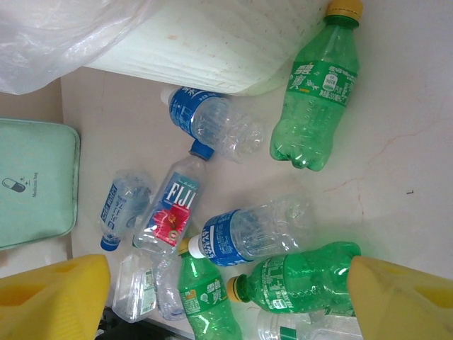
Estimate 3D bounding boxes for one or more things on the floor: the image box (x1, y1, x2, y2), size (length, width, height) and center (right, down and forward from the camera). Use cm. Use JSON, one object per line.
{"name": "clear plastic bottle", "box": [189, 194, 315, 266], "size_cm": [15.3, 5.6, 6.3], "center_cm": [2.2, 7.5, 33.1]}
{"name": "clear bottle blue label", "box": [148, 172, 200, 246], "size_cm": [8.5, 3.3, 8.4], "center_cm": [-5.2, 4.9, 37.2]}

